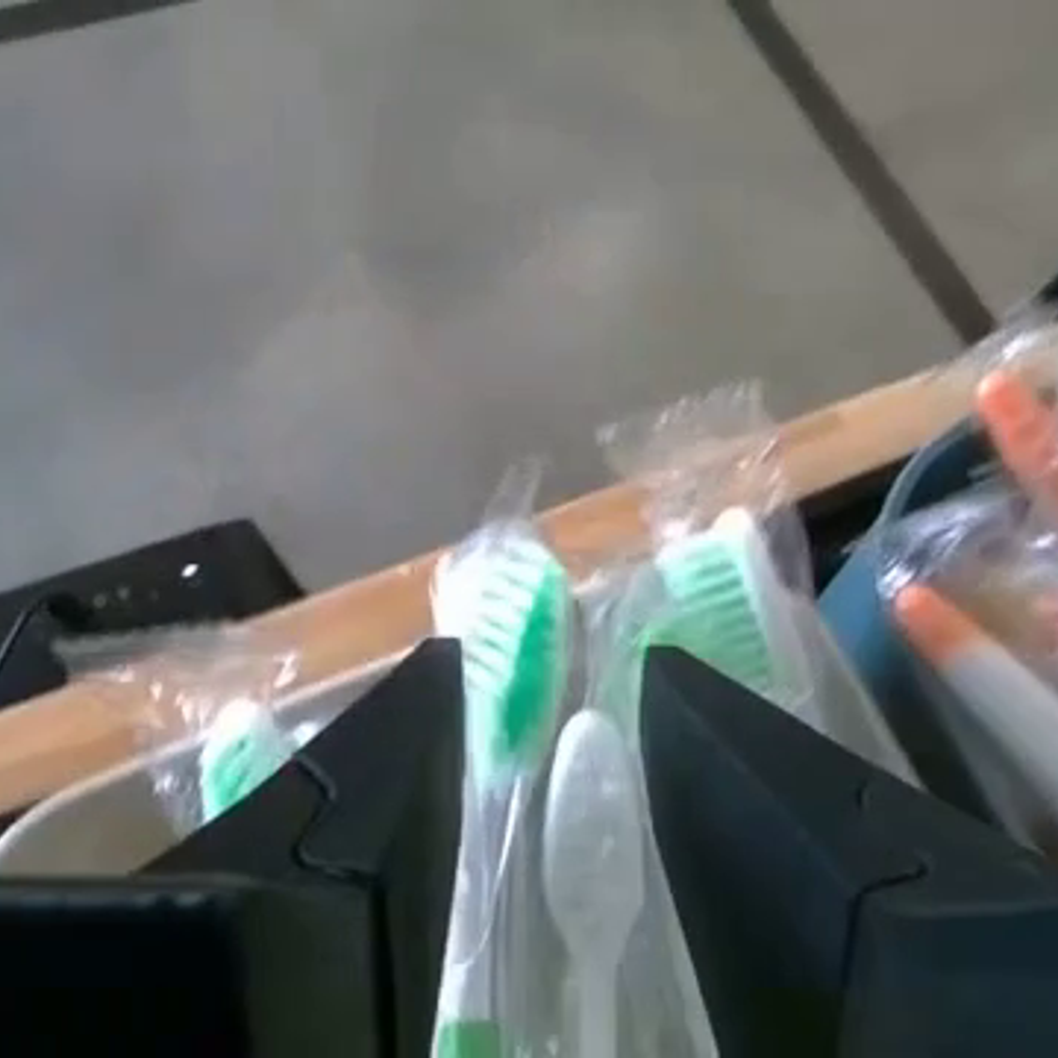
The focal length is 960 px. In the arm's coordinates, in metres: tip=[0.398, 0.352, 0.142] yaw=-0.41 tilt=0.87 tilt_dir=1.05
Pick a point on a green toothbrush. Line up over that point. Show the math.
Green toothbrush: at (509, 771)
Where the gripper would land: (516, 767)
Gap right in the picture: about -0.001 m
Gap up in the picture: about 0.001 m
Picture right, in the arm's axes = (cos(yaw), sin(yaw)) = (cos(-0.41), sin(-0.41)) = (0.917, -0.399)
Picture up, in the arm's axes = (-sin(yaw), cos(yaw)) = (0.399, 0.917)
Move = gap right * picture right + gap up * picture up = -0.001 * (0.917, -0.399) + 0.001 * (0.399, 0.917) = (-0.001, 0.001) m
New position = tip + move = (0.398, 0.352) + (-0.001, 0.001) = (0.397, 0.353) m
Length of the move = sqrt((-0.001)^2 + 0.001^2) = 0.001 m
Lined up already (within 0.02 m)? 0.001 < 0.02, so yes
